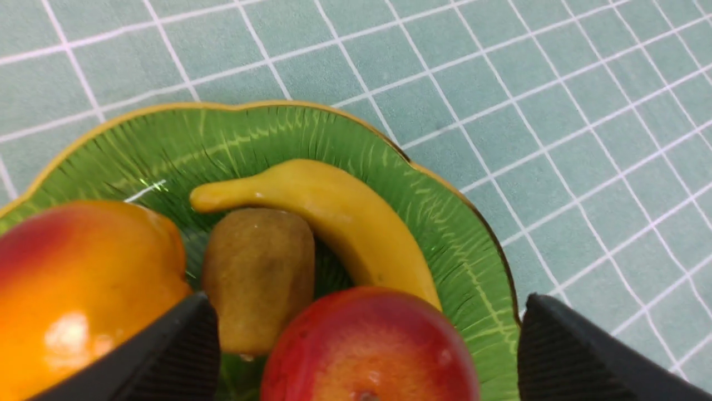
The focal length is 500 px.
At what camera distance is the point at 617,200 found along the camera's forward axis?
1.159 feet

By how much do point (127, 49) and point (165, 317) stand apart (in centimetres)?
21.4

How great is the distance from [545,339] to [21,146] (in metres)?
0.241

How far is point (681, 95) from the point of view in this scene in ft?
1.375

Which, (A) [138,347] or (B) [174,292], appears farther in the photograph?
(B) [174,292]

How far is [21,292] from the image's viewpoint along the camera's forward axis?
153 mm

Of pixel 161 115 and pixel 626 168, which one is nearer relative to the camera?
pixel 161 115

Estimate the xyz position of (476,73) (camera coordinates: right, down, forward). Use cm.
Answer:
(8.2, -9.3, 34.9)

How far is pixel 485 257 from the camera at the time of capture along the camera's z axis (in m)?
0.260

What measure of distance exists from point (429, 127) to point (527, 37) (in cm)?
12.7

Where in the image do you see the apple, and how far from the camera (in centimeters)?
[369, 346], 16.3 centimeters

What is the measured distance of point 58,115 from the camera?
0.244m

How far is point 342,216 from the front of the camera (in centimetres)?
24.0

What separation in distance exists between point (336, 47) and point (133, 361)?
265 millimetres

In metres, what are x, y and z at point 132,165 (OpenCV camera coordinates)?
(-0.100, -0.018, 0.224)

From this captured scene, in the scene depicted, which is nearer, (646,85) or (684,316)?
(684,316)

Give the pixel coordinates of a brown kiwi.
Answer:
[258,273]

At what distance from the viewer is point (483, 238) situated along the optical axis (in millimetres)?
260

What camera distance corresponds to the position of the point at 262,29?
302mm
